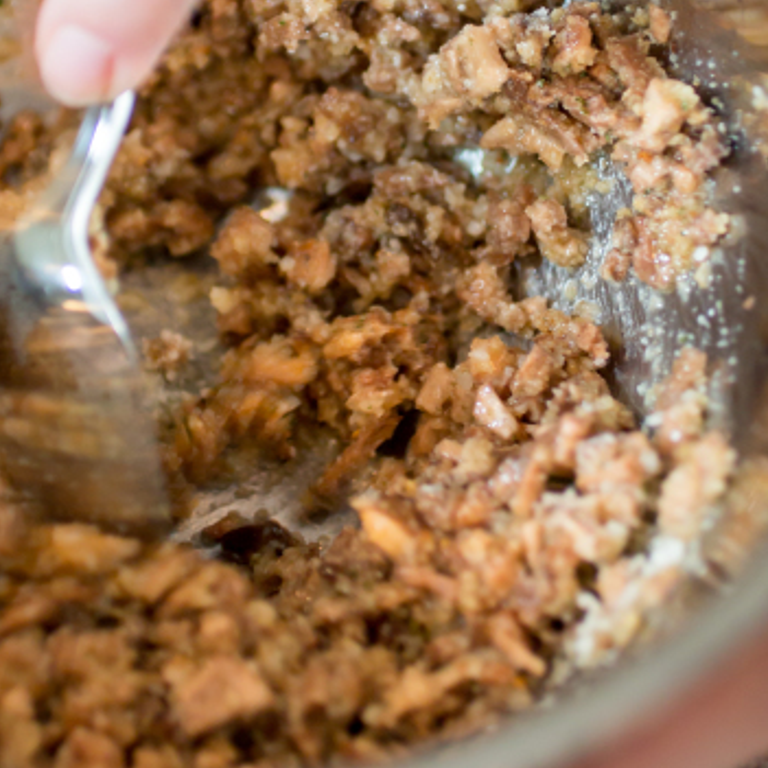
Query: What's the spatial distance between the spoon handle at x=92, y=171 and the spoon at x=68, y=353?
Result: Close to 28 millimeters.
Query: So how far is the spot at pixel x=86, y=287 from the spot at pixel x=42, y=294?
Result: About 7 millimeters apart.
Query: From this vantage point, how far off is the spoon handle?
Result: It's roughly 360 millimeters from the lens.
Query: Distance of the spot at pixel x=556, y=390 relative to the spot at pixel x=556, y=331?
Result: 11 millimeters or so.
